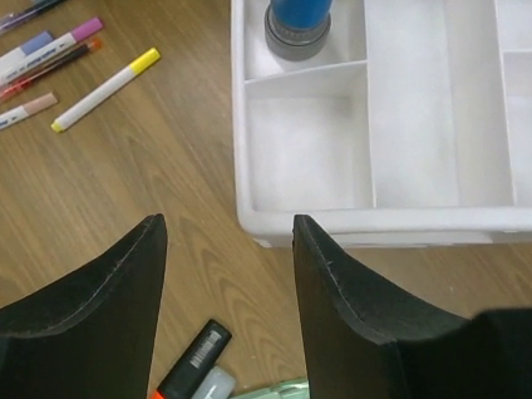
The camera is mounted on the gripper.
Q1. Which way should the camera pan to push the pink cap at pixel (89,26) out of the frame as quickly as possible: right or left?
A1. right

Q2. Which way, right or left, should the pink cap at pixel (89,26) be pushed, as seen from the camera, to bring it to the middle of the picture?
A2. right

